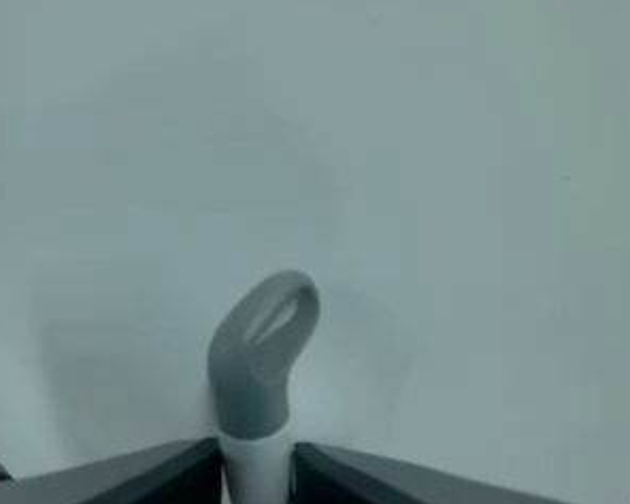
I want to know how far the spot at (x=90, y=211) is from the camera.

8.2 centimetres

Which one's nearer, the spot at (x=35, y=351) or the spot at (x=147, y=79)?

the spot at (x=147, y=79)

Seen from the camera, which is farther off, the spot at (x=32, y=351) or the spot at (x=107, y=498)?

the spot at (x=32, y=351)

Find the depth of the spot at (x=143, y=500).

5.6 centimetres

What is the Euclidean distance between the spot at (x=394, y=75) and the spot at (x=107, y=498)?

11.9 centimetres

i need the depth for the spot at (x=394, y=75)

7.1 centimetres

